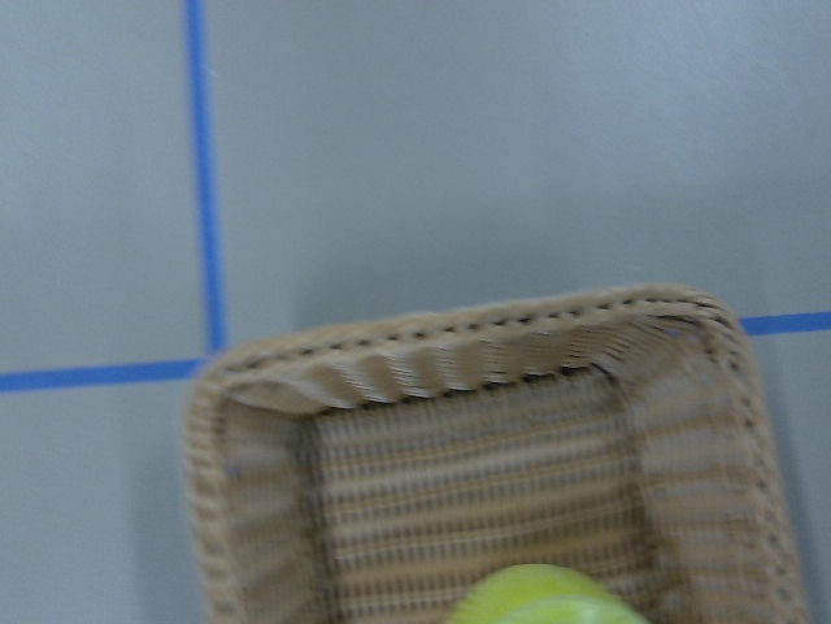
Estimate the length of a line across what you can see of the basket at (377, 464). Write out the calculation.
Actual size ~ 26.6 cm
Edges: (186, 454), (774, 454)
Size in the image = 774 - 186 = 588 px
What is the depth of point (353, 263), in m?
0.350
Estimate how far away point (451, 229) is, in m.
0.352
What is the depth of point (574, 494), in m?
0.319
